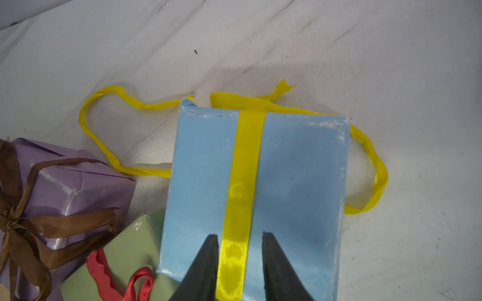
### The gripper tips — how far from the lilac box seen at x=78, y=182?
19.0 centimetres

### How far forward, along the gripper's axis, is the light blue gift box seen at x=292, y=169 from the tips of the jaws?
3.2 centimetres

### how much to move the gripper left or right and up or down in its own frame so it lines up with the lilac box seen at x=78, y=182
left by 17.0 centimetres, down by 2.3 centimetres

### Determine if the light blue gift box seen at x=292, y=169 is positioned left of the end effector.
no

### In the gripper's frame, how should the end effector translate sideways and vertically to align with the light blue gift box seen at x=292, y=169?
right by 3.5 centimetres, up by 2.5 centimetres

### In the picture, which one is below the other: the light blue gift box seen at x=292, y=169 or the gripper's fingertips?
the gripper's fingertips

